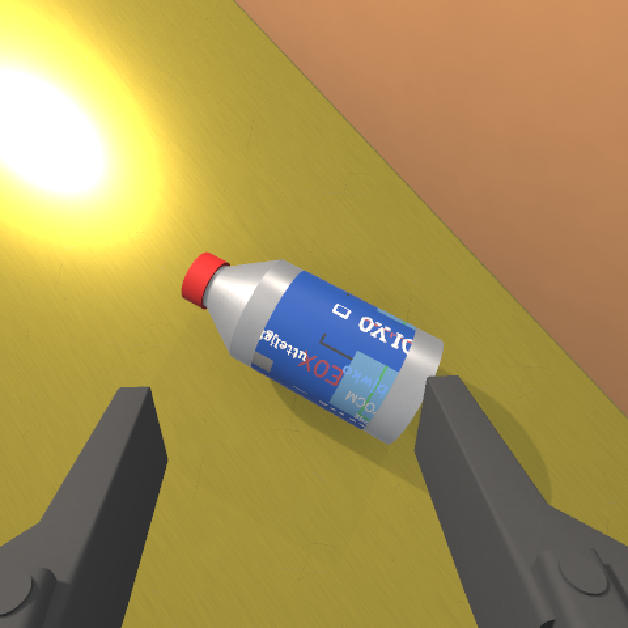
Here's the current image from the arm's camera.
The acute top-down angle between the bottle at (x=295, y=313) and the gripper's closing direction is 31 degrees.
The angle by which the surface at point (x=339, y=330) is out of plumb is 79 degrees.
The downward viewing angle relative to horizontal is 79 degrees.
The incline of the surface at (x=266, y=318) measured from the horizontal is 11 degrees.
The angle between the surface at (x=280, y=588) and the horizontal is 0 degrees.
